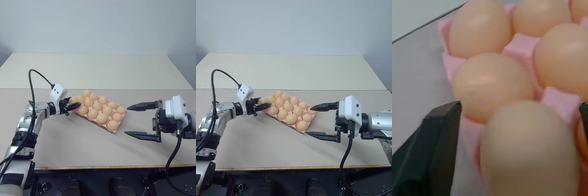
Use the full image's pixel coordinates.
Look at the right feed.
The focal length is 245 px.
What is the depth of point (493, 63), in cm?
11.6
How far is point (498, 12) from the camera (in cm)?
14.3
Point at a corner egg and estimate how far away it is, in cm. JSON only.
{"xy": [528, 161], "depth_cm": 8.1}
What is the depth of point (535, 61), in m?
0.126
